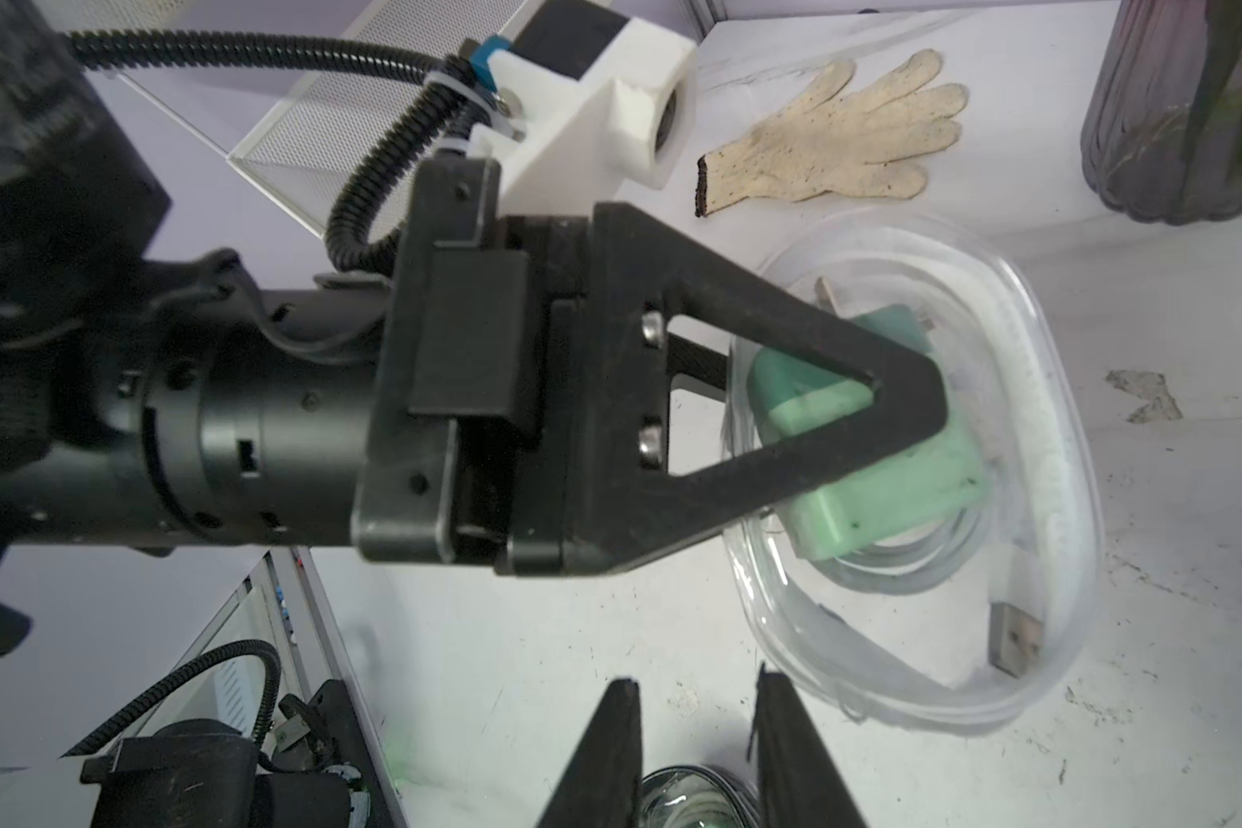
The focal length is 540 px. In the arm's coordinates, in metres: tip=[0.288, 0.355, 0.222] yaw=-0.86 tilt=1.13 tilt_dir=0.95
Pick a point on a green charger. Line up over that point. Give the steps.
Green charger: pixel (887, 511)
Going straight down, the gripper lands at: (890, 766)
Gap right in the picture ≈ 0.036 m
Gap up in the picture ≈ 0.035 m
Picture right, in the arm's axes = (cos(yaw), sin(yaw)) = (cos(-0.86), sin(-0.86)) = (0.652, -0.758)
Picture up, in the arm's axes = (-sin(yaw), cos(yaw)) = (0.758, 0.652)
Move = gap right · picture right + gap up · picture up = 0.036 · (0.652, -0.758) + 0.035 · (0.758, 0.652) = (0.050, -0.004) m
Goal = tip + move = (0.288, 0.355) + (0.050, -0.004) = (0.338, 0.351) m
Distance to move = √(0.050² + (-0.004)²) = 0.050 m
Lined up to begin with (within 0.02 m)? 0.050 ≥ 0.02, so no
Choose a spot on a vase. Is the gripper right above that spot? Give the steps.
Vase: pixel (1227, 97)
Going straight down, the gripper lands at: (890, 766)
Gap right in the picture ≈ 0.208 m
Gap up in the picture ≈ 0.235 m
Picture right, in the arm's axes = (cos(yaw), sin(yaw)) = (cos(-0.86), sin(-0.86)) = (0.652, -0.758)
Picture up, in the arm's axes = (-sin(yaw), cos(yaw)) = (0.758, 0.652)
Move = gap right · picture right + gap up · picture up = 0.208 · (0.652, -0.758) + 0.235 · (0.758, 0.652) = (0.314, -0.004) m
Goal = tip + move = (0.288, 0.355) + (0.314, -0.004) = (0.602, 0.351) m
Distance to move = √(0.314² + (-0.004)²) = 0.314 m
Lined up (within 0.02 m)? 0.314 ≥ 0.02, so no
